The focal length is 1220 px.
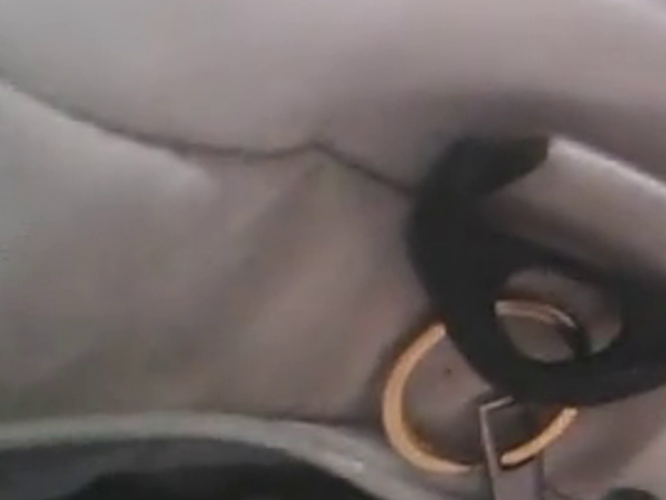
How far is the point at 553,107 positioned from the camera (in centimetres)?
12.9

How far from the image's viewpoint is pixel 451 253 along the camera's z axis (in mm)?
137

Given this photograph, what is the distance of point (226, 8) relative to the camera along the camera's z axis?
114mm

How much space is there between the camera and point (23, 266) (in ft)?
0.371

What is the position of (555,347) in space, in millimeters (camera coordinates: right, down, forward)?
(28, 12, 150)

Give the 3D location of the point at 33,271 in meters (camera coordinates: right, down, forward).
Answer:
(-0.027, 0.002, 0.114)

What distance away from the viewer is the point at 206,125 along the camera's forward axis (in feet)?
0.388

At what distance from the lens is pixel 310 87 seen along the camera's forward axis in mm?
121

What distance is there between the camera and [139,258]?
0.120 metres

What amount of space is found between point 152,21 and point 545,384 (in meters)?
0.066

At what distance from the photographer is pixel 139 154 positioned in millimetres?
115

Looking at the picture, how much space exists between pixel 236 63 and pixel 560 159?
3.5 cm

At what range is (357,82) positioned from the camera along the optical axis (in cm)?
12.3

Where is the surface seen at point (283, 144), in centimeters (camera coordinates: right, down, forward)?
(-0.5, -1.1, 12.4)

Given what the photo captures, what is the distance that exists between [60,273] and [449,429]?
0.063 m

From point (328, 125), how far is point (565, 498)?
2.85 inches
